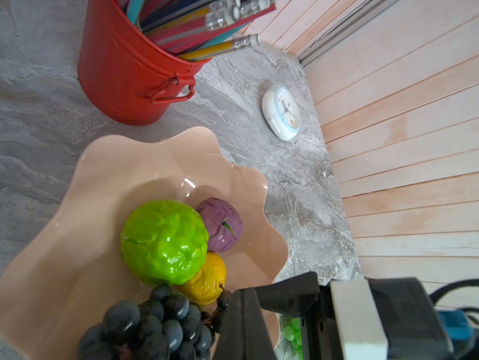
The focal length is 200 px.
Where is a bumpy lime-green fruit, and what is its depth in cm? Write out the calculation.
Location: (163, 234)
Edge pixels: (120, 240), (207, 243)
Size in the image = √((207 − 120)² + (243 − 240)²) = 87 px
Physical size ≈ 7.1 cm
Depth = focal length × physical size / size in the image = 200 × 7.1 / 87 = 16.3 cm
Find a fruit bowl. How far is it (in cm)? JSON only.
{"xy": [58, 286], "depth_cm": 13.5}
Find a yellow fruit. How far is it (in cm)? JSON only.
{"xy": [201, 289], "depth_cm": 19.3}
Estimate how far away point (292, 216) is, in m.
0.418
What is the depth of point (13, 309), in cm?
10.6
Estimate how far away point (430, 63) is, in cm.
49.1
